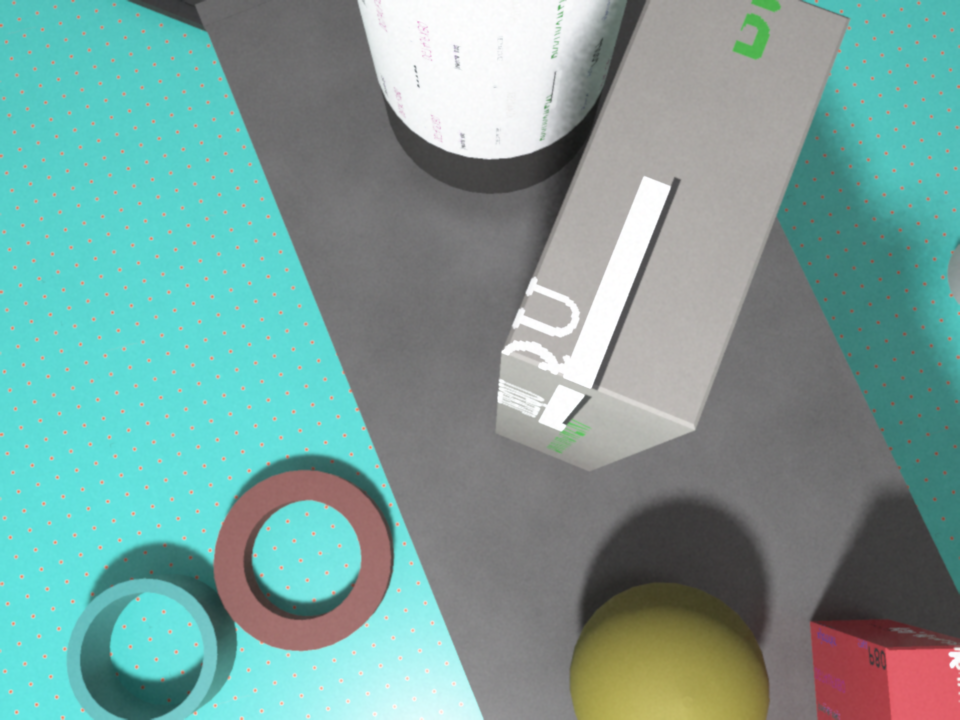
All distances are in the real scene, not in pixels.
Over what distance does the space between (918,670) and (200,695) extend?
437mm

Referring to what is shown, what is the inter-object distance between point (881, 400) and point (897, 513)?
12.31 inches

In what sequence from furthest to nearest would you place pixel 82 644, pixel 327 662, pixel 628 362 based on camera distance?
pixel 327 662
pixel 82 644
pixel 628 362

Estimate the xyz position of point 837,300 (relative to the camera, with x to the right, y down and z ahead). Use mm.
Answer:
(248, -41, 672)

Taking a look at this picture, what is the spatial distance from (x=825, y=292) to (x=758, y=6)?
1.686 feet

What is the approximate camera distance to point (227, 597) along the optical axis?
62.2cm

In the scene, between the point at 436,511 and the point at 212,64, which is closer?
the point at 436,511

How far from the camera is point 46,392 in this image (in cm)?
66.7

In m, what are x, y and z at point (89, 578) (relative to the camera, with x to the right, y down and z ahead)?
(-0.261, 0.146, 0.648)

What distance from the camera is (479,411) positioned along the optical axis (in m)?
0.38

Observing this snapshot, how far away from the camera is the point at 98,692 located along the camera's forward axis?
60.1 cm

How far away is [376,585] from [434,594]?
264 mm

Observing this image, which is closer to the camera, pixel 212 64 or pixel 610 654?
pixel 610 654

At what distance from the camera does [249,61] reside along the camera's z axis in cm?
40.2

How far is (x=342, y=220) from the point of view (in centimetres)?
39.1

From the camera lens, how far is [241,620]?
0.62 metres

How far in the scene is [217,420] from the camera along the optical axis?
2.176 feet
